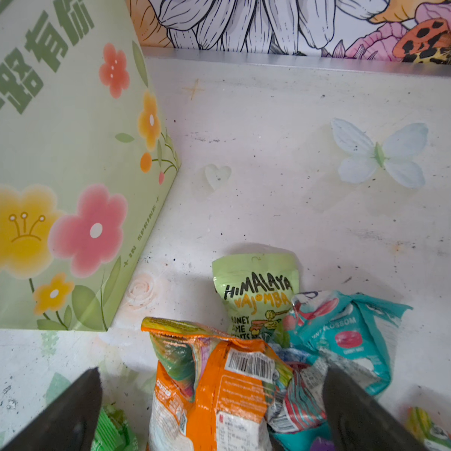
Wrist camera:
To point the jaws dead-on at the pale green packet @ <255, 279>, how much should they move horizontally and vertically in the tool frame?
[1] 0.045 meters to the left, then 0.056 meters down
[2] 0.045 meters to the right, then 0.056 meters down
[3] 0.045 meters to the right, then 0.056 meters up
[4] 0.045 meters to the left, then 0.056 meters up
[2] 0.045 meters to the right, then 0.056 meters down
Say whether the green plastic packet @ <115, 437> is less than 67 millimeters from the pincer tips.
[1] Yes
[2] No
[2] No
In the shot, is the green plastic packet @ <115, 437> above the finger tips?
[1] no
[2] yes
[1] no
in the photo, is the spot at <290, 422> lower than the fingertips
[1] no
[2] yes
[2] yes
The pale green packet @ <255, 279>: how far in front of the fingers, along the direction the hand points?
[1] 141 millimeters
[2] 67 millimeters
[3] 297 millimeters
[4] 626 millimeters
[1] 141 millimeters
